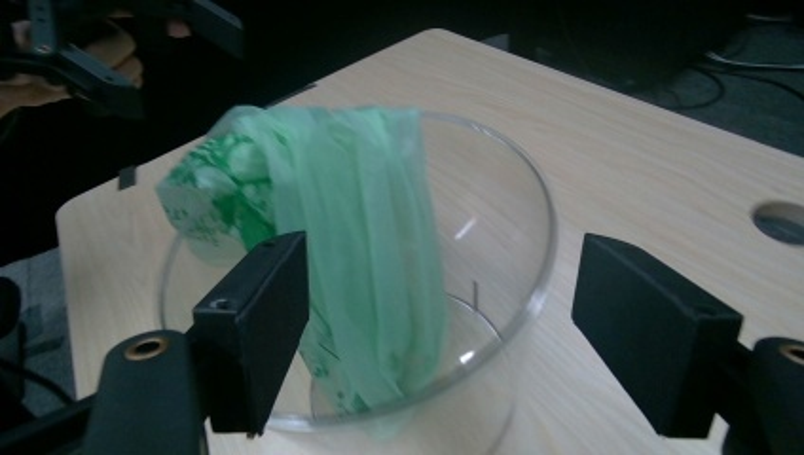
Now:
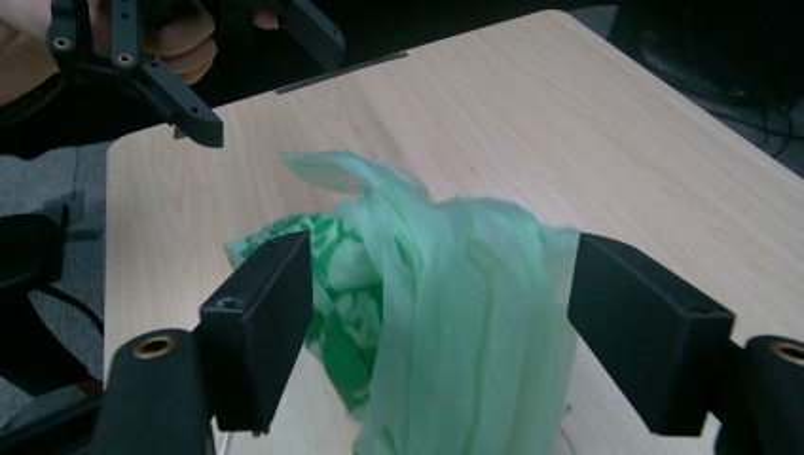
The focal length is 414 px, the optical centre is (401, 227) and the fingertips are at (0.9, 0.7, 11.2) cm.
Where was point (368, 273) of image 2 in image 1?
[262, 165]
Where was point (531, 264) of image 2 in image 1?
[377, 131]
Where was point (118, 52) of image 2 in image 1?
[37, 44]
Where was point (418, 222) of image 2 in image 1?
[286, 116]
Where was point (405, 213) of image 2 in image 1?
[278, 113]
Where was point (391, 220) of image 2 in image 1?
[267, 119]
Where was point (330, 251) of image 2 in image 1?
[229, 151]
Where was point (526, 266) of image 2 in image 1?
[372, 132]
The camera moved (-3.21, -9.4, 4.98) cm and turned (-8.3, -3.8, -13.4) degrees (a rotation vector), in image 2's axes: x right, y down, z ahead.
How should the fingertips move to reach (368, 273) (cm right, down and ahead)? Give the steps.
In image 1: (262, 165)
Lens distortion: small
With the camera's turn undone = (262, 165) rotated by (8.3, 3.8, 13.4) degrees = (312, 76)
Shift in y = 76 - 273 = -197 px
Pixels from centre = 76 - 227 = -151 px
Depth = (focal length * move down - pixels from centre * move ahead) / shift = (414 * (-9.4) - (-151) * 4.98) / (-197) = (-3891.6 - (-751.98)) / (-197) = -3139.62 / (-197) = 15.9 cm
Right of the camera = (x - centre x) * depth / focal length = (368 - 401) * 15.9 / 414 = -1.3 cm
Down from the camera = (y - centre y) * depth / focal length = (273 - 227) * 15.9 / 414 = 1.8 cm
Offset = (right, down, depth) - fingertips = (-1.3, 1.8, 15.9) - (0.9, 0.7, 11.2) = (-2.2, 1.1, 4.7) cm
Would the fingertips close on that exact spot? no
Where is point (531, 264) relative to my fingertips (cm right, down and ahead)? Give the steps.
In image 1: (377, 131)
Lens distortion: small
With the camera's turn undone = (377, 131) rotated by (8.3, 3.8, 13.4) degrees = (435, 66)
Shift in y = 66 - 264 = -198 px
Pixels from centre = 66 - 227 = -161 px
Depth = (focal length * move down - pixels from centre * move ahead) / shift = (414 * (-9.4) - (-161) * 4.98) / (-198) = (-3891.6 - (-801.78)) / (-198) = -3089.82 / (-198) = 15.6 cm
Right of the camera = (x - centre x) * depth / focal length = (531 - 401) * 15.6 / 414 = 4.9 cm
Down from the camera = (y - centre y) * depth / focal length = (264 - 227) * 15.6 / 414 = 1.4 cm
Offset = (right, down, depth) - fingertips = (4.9, 1.4, 15.6) - (0.9, 0.7, 11.2) = (4.0, 0.7, 4.4) cm
Would the fingertips close on that exact spot? no
